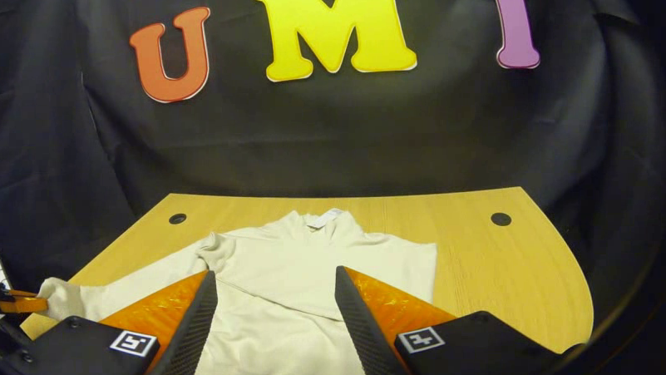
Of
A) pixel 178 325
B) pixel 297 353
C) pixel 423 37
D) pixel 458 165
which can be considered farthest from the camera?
pixel 458 165

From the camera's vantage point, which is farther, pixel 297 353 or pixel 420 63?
pixel 420 63

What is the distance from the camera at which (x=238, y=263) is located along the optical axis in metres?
0.507

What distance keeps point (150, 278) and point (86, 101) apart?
2.611ft

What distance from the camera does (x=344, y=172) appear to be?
0.705m

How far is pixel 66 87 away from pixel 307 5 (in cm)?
88.8

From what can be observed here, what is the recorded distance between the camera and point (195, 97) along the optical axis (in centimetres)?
64.2

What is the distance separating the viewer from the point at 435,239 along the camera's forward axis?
20.85 inches

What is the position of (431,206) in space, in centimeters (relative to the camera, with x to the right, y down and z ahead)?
(25.1, 5.8, 64.2)

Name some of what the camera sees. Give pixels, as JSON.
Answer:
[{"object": "cuff", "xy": [63, 294]}]

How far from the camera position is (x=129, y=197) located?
2.853 feet

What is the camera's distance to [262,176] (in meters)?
0.749

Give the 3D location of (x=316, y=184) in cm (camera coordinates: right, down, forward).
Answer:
(-4.5, -1.0, 73.4)

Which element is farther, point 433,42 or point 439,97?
point 439,97

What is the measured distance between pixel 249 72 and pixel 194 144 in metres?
0.313

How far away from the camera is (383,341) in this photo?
0.086m

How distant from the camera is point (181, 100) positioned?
25.55 inches

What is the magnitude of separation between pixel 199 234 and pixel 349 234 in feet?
1.209
